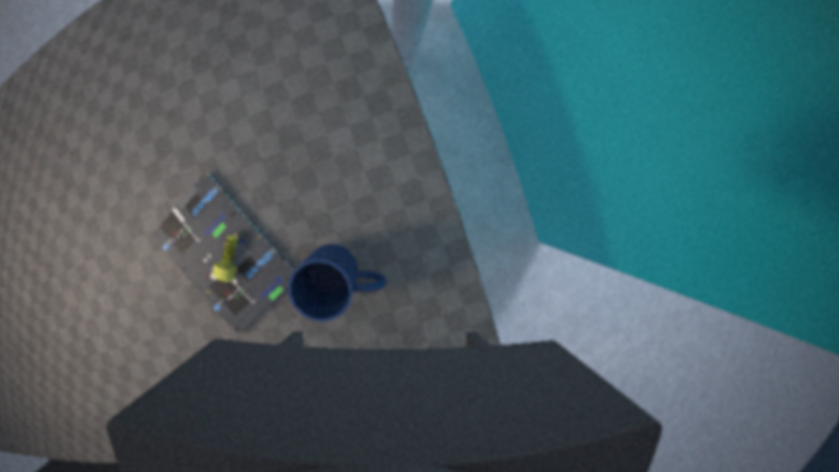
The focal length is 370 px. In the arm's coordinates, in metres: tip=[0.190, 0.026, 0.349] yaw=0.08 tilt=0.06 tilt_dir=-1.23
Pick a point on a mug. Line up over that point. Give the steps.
Mug: at (329, 282)
Going straight down, the gripper lands at: (381, 242)
Offset right in the image ≈ -0.068 m
Offset up in the image ≈ -0.053 m
Image right, in the arm's axes = (cos(yaw), sin(yaw)) = (cos(0.08), sin(0.08)) = (0.997, 0.080)
Image up, in the arm's axes = (-sin(yaw), cos(yaw)) = (-0.080, 0.997)
Move = offset right × image right + offset up × image up = -0.068 × (0.997, 0.080) + (-0.053) × (-0.080, 0.997) = (-0.064, -0.058) m
Goal = tip + move = (0.190, 0.026) + (-0.064, -0.058) = (0.126, -0.032) m
Length of the move = √((-0.064)² + (-0.058)²) = 0.086 m
Lined up already (within 0.02 m)? 0.086 ≥ 0.02, so no
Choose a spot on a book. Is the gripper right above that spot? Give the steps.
Book: at (204, 245)
Going straight down, the gripper lands at: (381, 242)
Offset right in the image ≈ -0.240 m
Offset up in the image ≈ -0.007 m
Image right, in the arm's axes = (cos(yaw), sin(yaw)) = (cos(0.08), sin(0.08)) = (0.997, 0.080)
Image up, in the arm's axes = (-sin(yaw), cos(yaw)) = (-0.080, 0.997)
Move = offset right × image right + offset up × image up = -0.240 × (0.997, 0.080) + (-0.007) × (-0.080, 0.997) = (-0.239, -0.026) m
Goal = tip + move = (0.190, 0.026) + (-0.239, -0.026) = (-0.049, 0.000) m
Length of the move = √((-0.239)² + (-0.026)²) = 0.240 m
Lined up (within 0.02 m)? 0.240 ≥ 0.02, so no
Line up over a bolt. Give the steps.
Bolt: at (228, 262)
Going straight down, the gripper lands at: (381, 242)
Offset right in the image ≈ -0.195 m
Offset up in the image ≈ -0.023 m
Image right, in the arm's axes = (cos(yaw), sin(yaw)) = (cos(0.08), sin(0.08)) = (0.997, 0.080)
Image up, in the arm's axes = (-sin(yaw), cos(yaw)) = (-0.080, 0.997)
Move = offset right × image right + offset up × image up = -0.195 × (0.997, 0.080) + (-0.023) × (-0.080, 0.997) = (-0.193, -0.039) m
Goal = tip + move = (0.190, 0.026) + (-0.193, -0.039) = (-0.003, -0.013) m
Length of the move = √((-0.193)² + (-0.039)²) = 0.197 m
Lined up already (within 0.02 m)? 0.197 ≥ 0.02, so no
